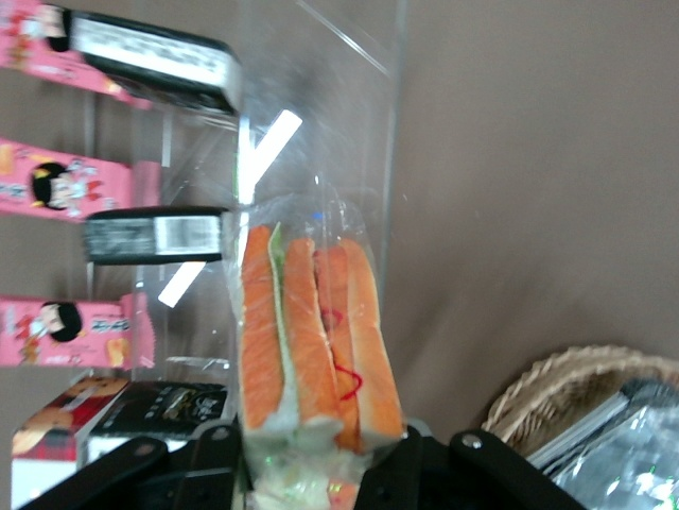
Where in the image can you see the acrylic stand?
(318, 118)

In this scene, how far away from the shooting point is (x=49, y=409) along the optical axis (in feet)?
0.93

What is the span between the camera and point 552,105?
0.34 meters

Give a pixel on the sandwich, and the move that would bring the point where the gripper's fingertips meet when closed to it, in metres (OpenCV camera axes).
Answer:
(314, 340), offset (0.000, -0.027, -0.026)

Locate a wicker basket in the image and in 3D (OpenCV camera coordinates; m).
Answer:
[556,387], at (0.160, 0.099, 0.305)

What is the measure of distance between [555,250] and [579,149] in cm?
8.9

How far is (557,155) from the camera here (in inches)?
13.73

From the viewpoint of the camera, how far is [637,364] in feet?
1.02

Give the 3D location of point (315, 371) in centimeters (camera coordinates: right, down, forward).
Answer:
(-0.8, 3.4, 12.0)

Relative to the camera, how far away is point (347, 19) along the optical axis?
1.101ft

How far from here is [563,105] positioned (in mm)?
344

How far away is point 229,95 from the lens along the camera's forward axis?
0.714 ft

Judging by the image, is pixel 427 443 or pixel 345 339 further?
pixel 345 339

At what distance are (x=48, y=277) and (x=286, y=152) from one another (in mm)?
241

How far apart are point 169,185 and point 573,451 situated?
0.38 meters

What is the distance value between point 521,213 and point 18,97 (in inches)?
17.36

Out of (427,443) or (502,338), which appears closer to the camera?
(427,443)

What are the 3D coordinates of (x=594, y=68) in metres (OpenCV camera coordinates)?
(0.211, -0.157, 0.340)

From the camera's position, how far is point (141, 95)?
23.4 cm

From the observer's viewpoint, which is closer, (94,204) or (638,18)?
(94,204)
